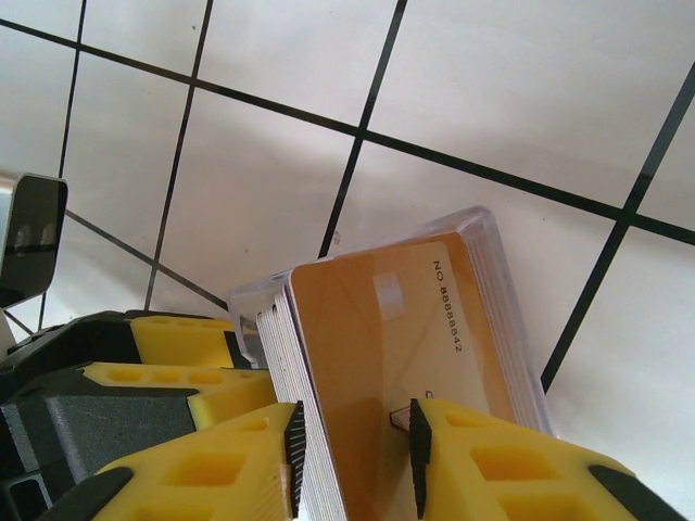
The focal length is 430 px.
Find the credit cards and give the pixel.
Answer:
[380, 326]

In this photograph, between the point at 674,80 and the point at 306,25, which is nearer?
the point at 674,80

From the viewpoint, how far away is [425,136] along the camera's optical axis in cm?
16.3

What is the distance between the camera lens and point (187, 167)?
0.222 metres

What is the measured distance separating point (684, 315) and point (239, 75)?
0.654 feet

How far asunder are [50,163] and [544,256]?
301mm

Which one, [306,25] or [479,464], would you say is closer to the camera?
[479,464]

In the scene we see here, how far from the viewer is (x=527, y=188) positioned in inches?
5.82

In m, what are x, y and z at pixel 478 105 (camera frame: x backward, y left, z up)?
(-0.153, -0.047, 0.057)

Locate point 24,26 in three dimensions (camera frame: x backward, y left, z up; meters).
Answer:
(-0.278, 0.210, 0.155)

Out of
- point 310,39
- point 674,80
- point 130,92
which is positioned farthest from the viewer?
point 130,92

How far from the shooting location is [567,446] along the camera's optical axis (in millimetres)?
66

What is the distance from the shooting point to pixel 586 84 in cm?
13.7

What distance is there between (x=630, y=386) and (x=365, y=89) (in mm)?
144

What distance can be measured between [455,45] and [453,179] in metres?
0.048

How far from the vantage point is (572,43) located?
137 mm

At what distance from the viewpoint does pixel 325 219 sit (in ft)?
0.612

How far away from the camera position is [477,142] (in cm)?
15.4
